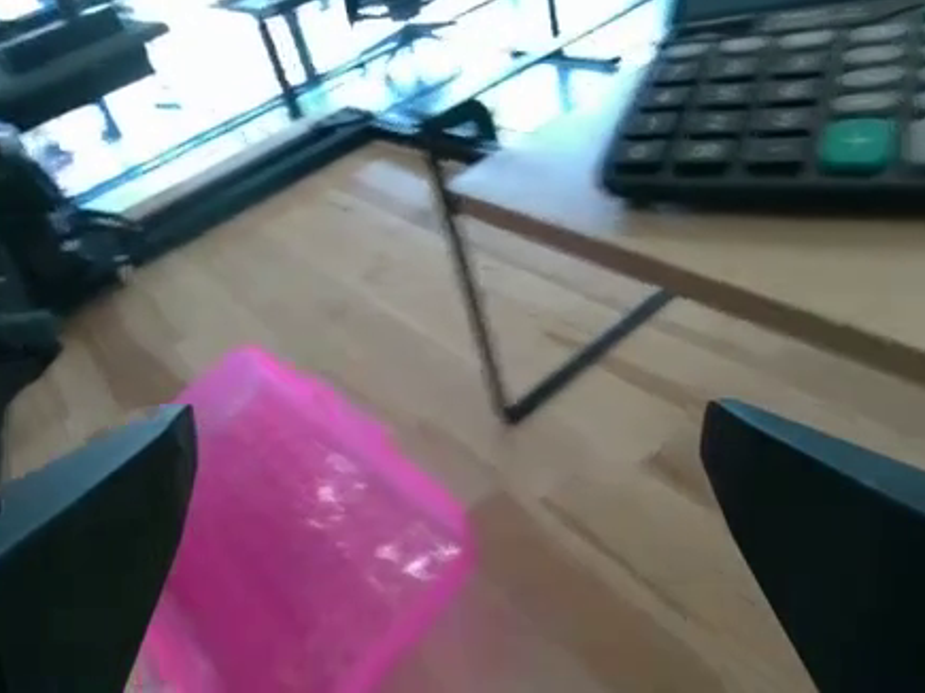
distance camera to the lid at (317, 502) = 0.371 m
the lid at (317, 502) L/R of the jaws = Left
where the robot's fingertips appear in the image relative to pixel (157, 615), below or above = Above
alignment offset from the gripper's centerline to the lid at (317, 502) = Left by 0.051 m, down by 0.169 m
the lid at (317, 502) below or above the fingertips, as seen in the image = Below
